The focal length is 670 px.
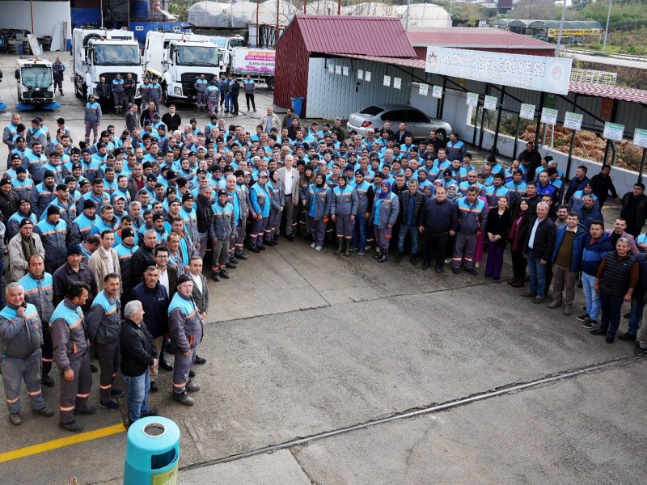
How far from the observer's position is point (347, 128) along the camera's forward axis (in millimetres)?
23801

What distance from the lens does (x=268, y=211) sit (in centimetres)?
1226

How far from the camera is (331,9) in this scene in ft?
217

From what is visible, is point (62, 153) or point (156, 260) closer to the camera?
point (156, 260)

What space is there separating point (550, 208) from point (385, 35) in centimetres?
1714

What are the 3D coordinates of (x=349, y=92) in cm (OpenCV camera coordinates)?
(106, -603, 2686)

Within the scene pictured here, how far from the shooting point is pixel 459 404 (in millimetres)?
7765

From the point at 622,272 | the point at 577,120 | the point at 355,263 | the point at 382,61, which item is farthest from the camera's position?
the point at 382,61

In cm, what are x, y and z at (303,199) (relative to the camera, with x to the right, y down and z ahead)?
(-38, -83, 1279)

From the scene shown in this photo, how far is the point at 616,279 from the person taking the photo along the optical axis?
29.9ft

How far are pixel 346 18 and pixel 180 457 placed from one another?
76.9 feet

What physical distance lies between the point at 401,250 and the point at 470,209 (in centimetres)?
166

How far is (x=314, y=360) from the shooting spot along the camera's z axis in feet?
28.4

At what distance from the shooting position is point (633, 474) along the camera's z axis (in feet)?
21.7

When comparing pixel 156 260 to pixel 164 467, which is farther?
pixel 156 260

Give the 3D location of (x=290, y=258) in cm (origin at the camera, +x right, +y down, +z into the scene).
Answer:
(-60, 29, 1232)

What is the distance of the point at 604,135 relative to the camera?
1453 centimetres

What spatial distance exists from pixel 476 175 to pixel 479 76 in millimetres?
5456

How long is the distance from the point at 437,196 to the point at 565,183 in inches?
339

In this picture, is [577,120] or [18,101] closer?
[577,120]

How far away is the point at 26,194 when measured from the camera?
36.9 feet

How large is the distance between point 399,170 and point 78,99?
21.1 m

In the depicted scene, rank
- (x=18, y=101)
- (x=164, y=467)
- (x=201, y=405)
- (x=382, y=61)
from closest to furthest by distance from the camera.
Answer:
(x=164, y=467), (x=201, y=405), (x=382, y=61), (x=18, y=101)
